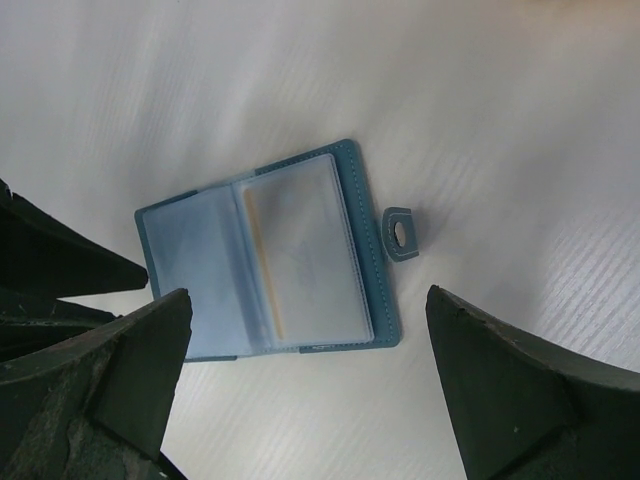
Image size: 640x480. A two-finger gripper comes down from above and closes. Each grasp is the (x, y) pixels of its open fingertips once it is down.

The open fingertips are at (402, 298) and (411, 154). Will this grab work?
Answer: Yes

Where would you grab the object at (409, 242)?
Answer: [[376, 233], [438, 224]]

